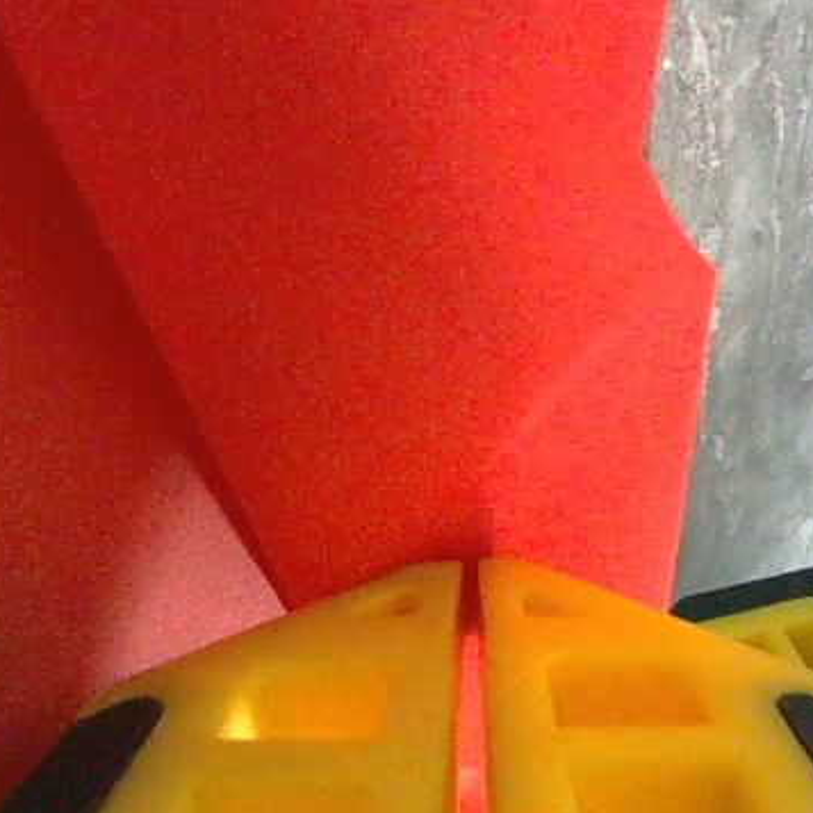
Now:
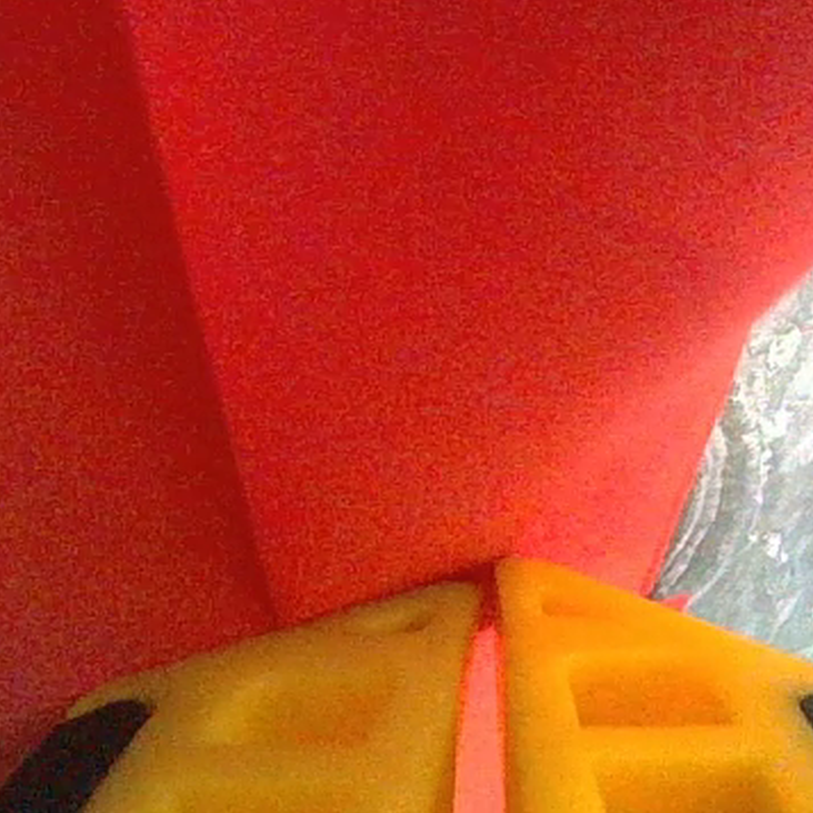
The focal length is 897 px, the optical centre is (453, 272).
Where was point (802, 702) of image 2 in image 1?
on the gripper
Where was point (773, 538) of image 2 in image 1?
[718, 439]
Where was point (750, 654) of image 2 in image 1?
on the gripper
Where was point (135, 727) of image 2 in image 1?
on the gripper
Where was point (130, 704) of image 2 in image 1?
on the gripper
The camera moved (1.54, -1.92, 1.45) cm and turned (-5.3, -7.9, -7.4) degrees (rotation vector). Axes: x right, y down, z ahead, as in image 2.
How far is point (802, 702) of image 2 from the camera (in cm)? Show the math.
Match in image 1: it moves with the camera, so can't triangulate
Depth ~ 6.1 cm
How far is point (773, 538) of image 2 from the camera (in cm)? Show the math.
Match in image 1: (718, 439)
Lens distortion: small
With the camera's turn undone = (718, 439) rotated by (5.3, 7.9, 7.4) degrees = (834, 403)
Parallax in y = 403 - 538 = -135 px
Pixels from centre = 403 - 272 = 131 px
Depth = (focal length * move down - pixels from centre * move ahead) / parallax = (897 * (-1.92) - 131 * 1.45) / (-135) = (-1722.24 - 189.95) / (-135) = -1912.19 / (-135) = 14.2 cm
